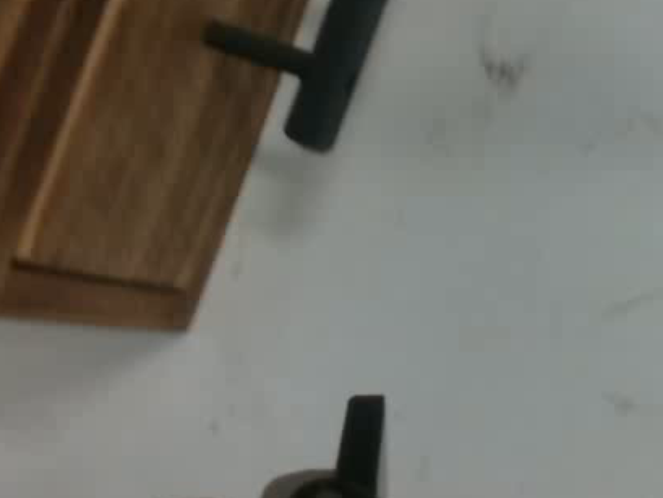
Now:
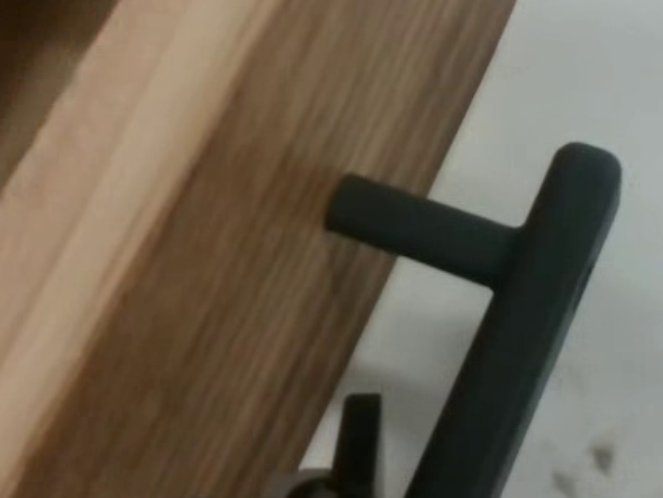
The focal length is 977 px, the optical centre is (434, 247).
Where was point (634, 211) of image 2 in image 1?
out of view
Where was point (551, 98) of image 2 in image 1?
out of view
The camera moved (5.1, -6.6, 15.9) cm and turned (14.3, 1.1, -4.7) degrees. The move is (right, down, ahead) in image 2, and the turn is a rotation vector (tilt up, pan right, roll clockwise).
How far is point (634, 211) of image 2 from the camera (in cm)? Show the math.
Same point in image 1: out of view, so can't triangulate
Depth: about 26.9 cm
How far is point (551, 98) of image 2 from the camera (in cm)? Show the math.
Same point in image 1: out of view, so can't triangulate
Depth: about 28.8 cm
